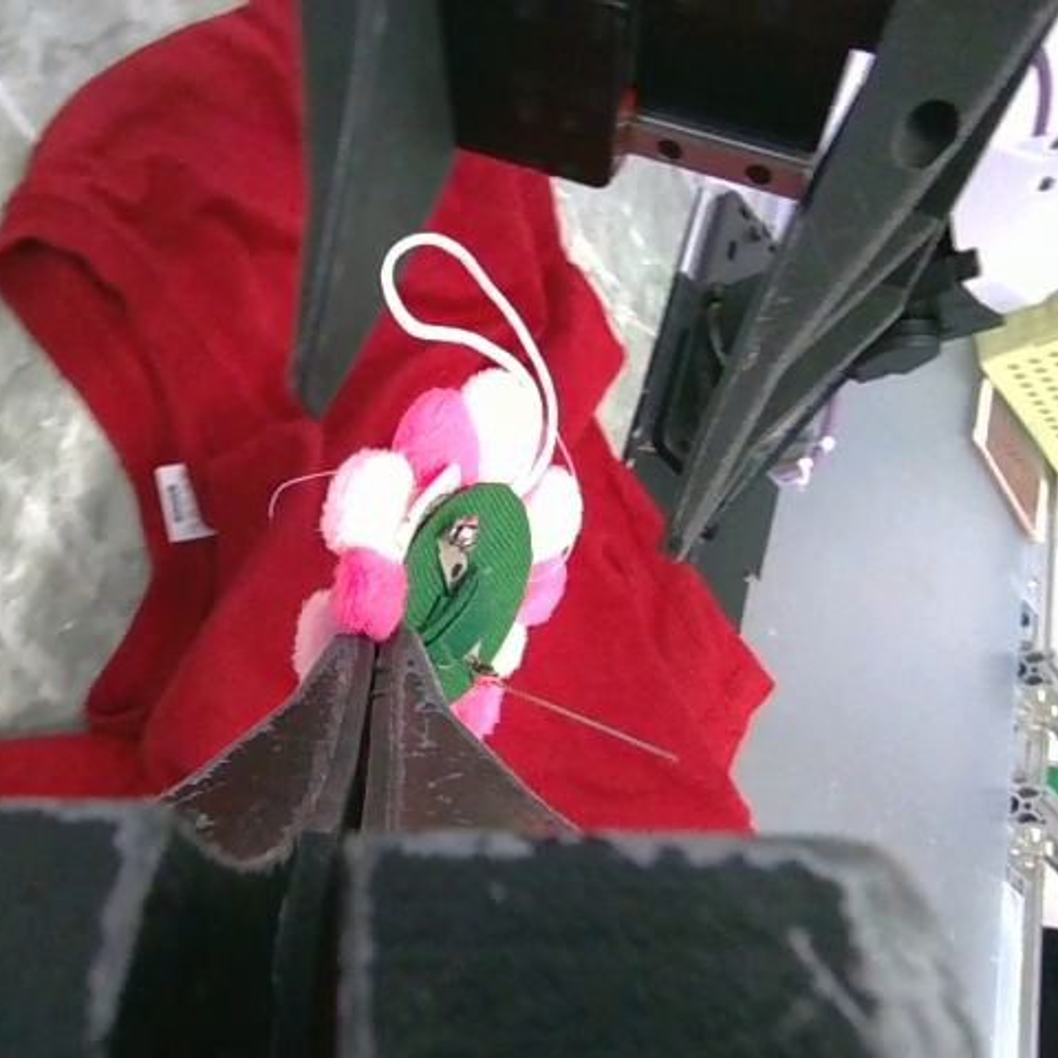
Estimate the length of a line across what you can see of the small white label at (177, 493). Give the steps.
Physical size ≈ 2.6 cm
Endpoints: (168, 466), (193, 540)
Size in the image = √((193 - 168)² + (540 - 466)²) = 78 px
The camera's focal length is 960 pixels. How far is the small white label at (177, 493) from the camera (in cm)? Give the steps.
Distance from the camera = focal length × physical size / size in the image = 960 × 2.6 / 78 = 32.0 cm
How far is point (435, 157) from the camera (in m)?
0.210
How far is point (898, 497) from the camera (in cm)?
68.4
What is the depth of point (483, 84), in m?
0.204
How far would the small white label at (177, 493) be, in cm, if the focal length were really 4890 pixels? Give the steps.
Distance from the camera = focal length × physical size / size in the image = 4890 × 2.6 / 78 = 163.0 cm
